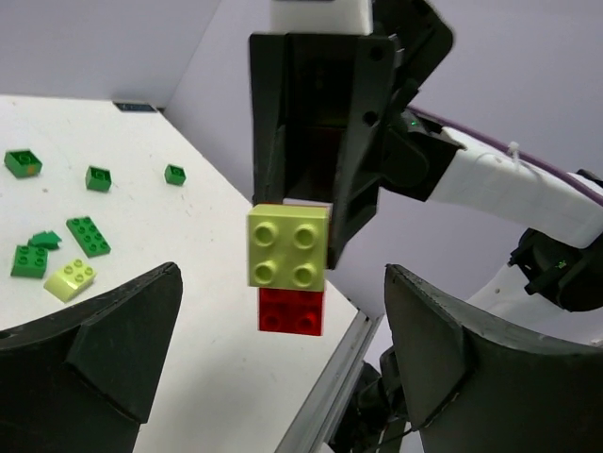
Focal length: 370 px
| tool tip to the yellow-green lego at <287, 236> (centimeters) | 1.5 |
